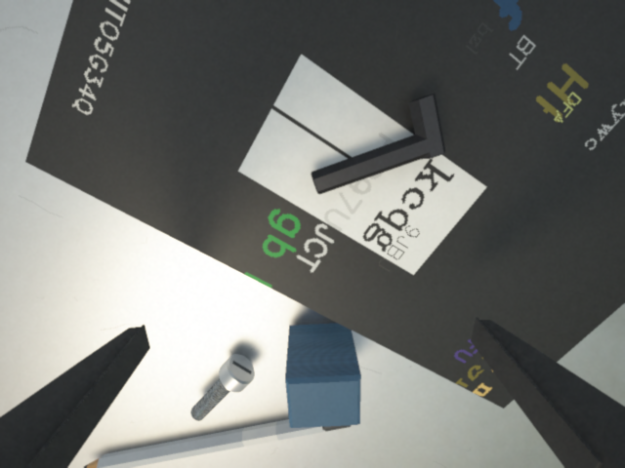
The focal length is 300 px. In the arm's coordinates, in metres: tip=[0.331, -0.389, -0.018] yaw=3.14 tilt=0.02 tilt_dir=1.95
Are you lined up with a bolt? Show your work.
Bolt: pixel (230, 379)
Where the gripper would land: (310, 291)
Gap right in the picture ~ -0.036 m
Gap up in the picture ~ -0.050 m
Picture right, in the arm's axes = (cos(yaw), sin(yaw)) = (cos(3.14), sin(3.14)) = (-1.000, 0.002)
Picture up, in the arm's axes = (-sin(yaw), cos(yaw)) = (-0.002, -1.000)
Move = gap right * picture right + gap up * picture up = -0.036 * (-1.000, 0.002) + (-0.050) * (-0.002, -1.000) = (0.036, 0.050) m
Goal = tip + move = (0.331, -0.389) + (0.036, 0.050) = (0.367, -0.339) m
Distance to move = sqrt(0.036**2 + 0.050**2) = 0.062 m
Lined up (within 0.02 m)? 0.062 >= 0.02, so no
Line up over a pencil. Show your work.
Pencil: pixel (205, 445)
Where the gripper would land: (310, 291)
Gap right in the picture ~ -0.056 m
Gap up in the picture ~ -0.103 m
Picture right, in the arm's axes = (cos(yaw), sin(yaw)) = (cos(3.14), sin(3.14)) = (-1.000, 0.002)
Picture up, in the arm's axes = (-sin(yaw), cos(yaw)) = (-0.002, -1.000)
Move = gap right * picture right + gap up * picture up = -0.056 * (-1.000, 0.002) + (-0.103) * (-0.002, -1.000) = (0.056, 0.103) m
Goal = tip + move = (0.331, -0.389) + (0.056, 0.103) = (0.387, -0.286) m
Distance to move = sqrt(0.056**2 + 0.103**2) = 0.117 m
Lined up already (within 0.02 m)? 0.117 >= 0.02, so no
